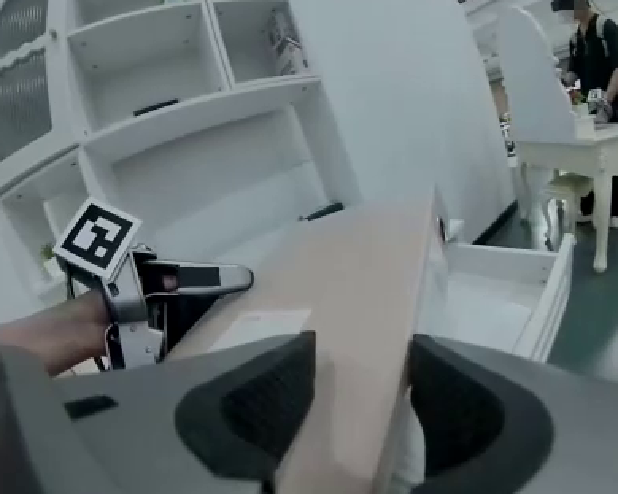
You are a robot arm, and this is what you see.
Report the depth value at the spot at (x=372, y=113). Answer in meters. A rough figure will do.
0.81
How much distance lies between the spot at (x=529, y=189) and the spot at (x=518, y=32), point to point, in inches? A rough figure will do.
52
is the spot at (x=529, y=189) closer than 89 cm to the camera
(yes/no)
No
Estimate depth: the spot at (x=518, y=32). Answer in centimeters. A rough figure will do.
69
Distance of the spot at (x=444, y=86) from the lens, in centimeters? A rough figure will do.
119
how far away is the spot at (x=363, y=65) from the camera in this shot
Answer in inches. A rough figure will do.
31
